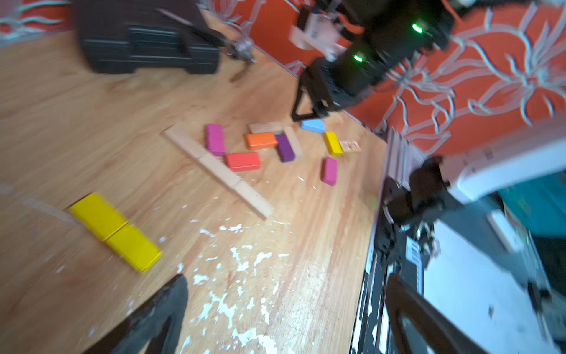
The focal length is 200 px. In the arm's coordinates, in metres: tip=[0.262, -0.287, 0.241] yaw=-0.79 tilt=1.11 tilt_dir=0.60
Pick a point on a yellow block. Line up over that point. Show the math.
Yellow block: pixel (331, 139)
Where the gripper would land: (228, 306)
Offset right in the picture ≈ 0.194 m
Offset up in the picture ≈ 0.331 m
Picture right, in the arm's axes = (cos(yaw), sin(yaw)) = (cos(-0.79), sin(-0.79)) = (0.704, -0.710)
Picture up, in the arm's axes = (-sin(yaw), cos(yaw)) = (0.710, 0.704)
Move = offset right × picture right + offset up × picture up = 0.194 × (0.704, -0.710) + 0.331 × (0.710, 0.704) = (0.372, 0.095) m
New position = tip + move = (0.262, -0.287) + (0.372, 0.095) = (0.634, -0.192) m
Distance to move = √(0.372² + 0.095²) = 0.384 m
Already lined up (within 0.02 m)? 0.384 ≥ 0.02, so no
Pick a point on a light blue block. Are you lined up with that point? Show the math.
Light blue block: pixel (317, 127)
Where the gripper would land: (228, 306)
Offset right in the picture ≈ 0.159 m
Offset up in the picture ≈ 0.359 m
Picture right, in the arm's axes = (cos(yaw), sin(yaw)) = (cos(-0.79), sin(-0.79)) = (0.704, -0.710)
Picture up, in the arm's axes = (-sin(yaw), cos(yaw)) = (0.710, 0.704)
Move = offset right × picture right + offset up × picture up = 0.159 × (0.704, -0.710) + 0.359 × (0.710, 0.704) = (0.367, 0.140) m
New position = tip + move = (0.262, -0.287) + (0.367, 0.140) = (0.629, -0.147) m
Distance to move = √(0.367² + 0.140²) = 0.393 m
Lined up (within 0.02 m)? 0.393 ≥ 0.02, so no
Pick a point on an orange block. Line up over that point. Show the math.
Orange block: pixel (262, 140)
Where the gripper would land: (228, 306)
Offset right in the picture ≈ 0.022 m
Offset up in the picture ≈ 0.271 m
Picture right, in the arm's axes = (cos(yaw), sin(yaw)) = (cos(-0.79), sin(-0.79)) = (0.704, -0.710)
Picture up, in the arm's axes = (-sin(yaw), cos(yaw)) = (0.710, 0.704)
Move = offset right × picture right + offset up × picture up = 0.022 × (0.704, -0.710) + 0.271 × (0.710, 0.704) = (0.208, 0.175) m
New position = tip + move = (0.262, -0.287) + (0.208, 0.175) = (0.470, -0.112) m
Distance to move = √(0.208² + 0.175²) = 0.272 m
Already lined up (within 0.02 m)? 0.272 ≥ 0.02, so no
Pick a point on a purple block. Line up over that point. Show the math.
Purple block: pixel (286, 151)
Where the gripper would land: (228, 306)
Offset right in the picture ≈ 0.074 m
Offset up in the picture ≈ 0.260 m
Picture right, in the arm's axes = (cos(yaw), sin(yaw)) = (cos(-0.79), sin(-0.79)) = (0.704, -0.710)
Picture up, in the arm's axes = (-sin(yaw), cos(yaw)) = (0.710, 0.704)
Move = offset right × picture right + offset up × picture up = 0.074 × (0.704, -0.710) + 0.260 × (0.710, 0.704) = (0.237, 0.131) m
New position = tip + move = (0.262, -0.287) + (0.237, 0.131) = (0.499, -0.156) m
Distance to move = √(0.237² + 0.131²) = 0.271 m
Already lined up (within 0.02 m)? 0.271 ≥ 0.02, so no
